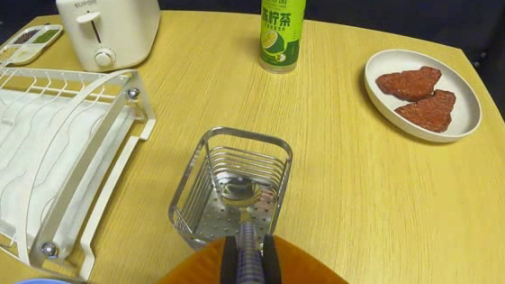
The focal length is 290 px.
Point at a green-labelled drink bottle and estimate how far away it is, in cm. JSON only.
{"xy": [284, 11], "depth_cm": 35.7}
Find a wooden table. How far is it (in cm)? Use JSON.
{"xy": [390, 210], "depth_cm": 27.6}
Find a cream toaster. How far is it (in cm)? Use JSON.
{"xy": [109, 17], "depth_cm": 35.7}
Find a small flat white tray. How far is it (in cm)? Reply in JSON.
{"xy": [28, 43], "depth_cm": 49.1}
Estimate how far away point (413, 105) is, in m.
0.372
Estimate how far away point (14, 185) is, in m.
0.272
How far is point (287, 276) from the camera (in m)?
0.101
